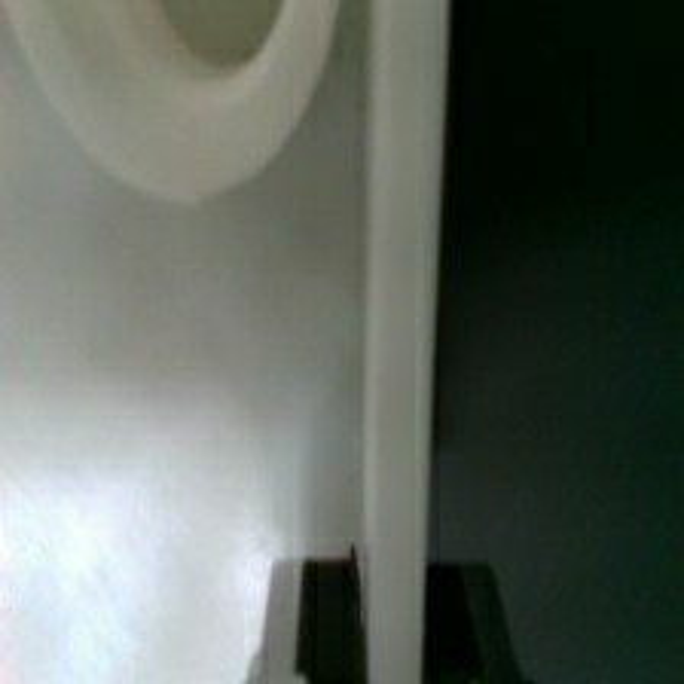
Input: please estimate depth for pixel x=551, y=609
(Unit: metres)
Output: 0.128 m
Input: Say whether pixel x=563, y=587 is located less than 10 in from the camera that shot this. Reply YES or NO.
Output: YES
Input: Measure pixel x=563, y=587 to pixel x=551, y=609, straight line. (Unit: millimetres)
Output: 5 mm
